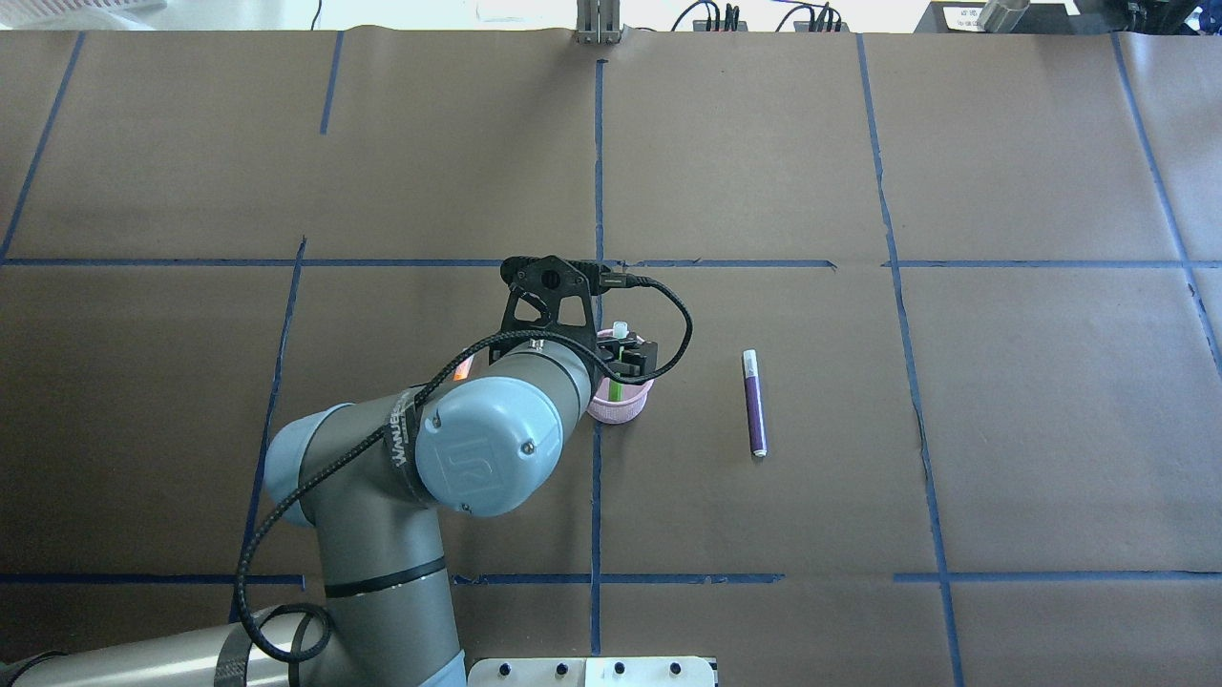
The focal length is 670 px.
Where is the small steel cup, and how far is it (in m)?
(998, 16), 1.075 m
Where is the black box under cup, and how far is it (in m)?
(1042, 17), 1.105 m
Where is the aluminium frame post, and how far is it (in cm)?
(598, 22), 99.2 cm
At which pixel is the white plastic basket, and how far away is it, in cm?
(20, 14), 114.2 cm
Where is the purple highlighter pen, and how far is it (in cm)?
(750, 358), 85.2 cm
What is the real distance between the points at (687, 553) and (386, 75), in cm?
80.9
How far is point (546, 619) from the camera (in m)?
0.74
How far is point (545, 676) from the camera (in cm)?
70.7
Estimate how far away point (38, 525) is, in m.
0.76
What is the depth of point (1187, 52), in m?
1.03
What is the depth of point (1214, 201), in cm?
93.5
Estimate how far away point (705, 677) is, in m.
0.71
